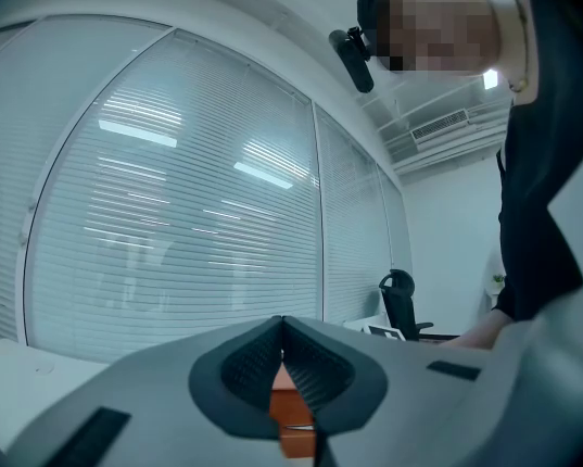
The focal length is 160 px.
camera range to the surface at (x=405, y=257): 1.85 metres
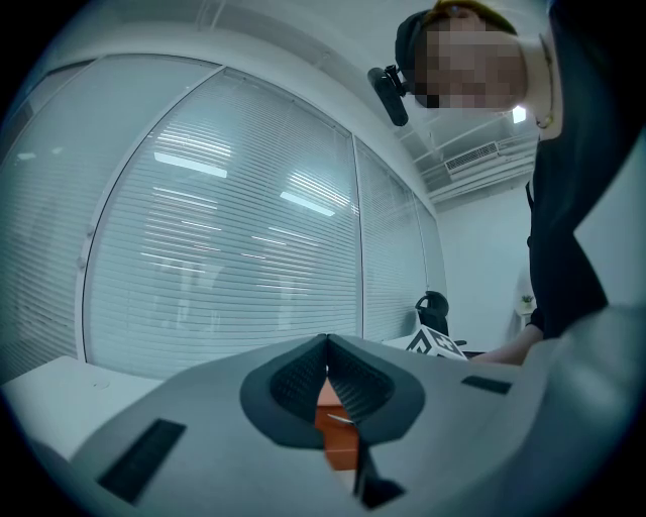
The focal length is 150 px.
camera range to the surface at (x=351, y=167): 0.93 metres
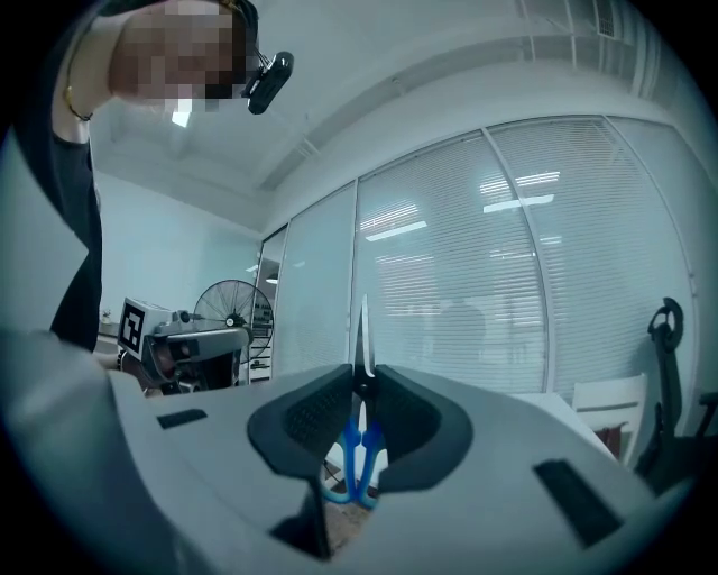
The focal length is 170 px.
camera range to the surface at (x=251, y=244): 2.44 metres
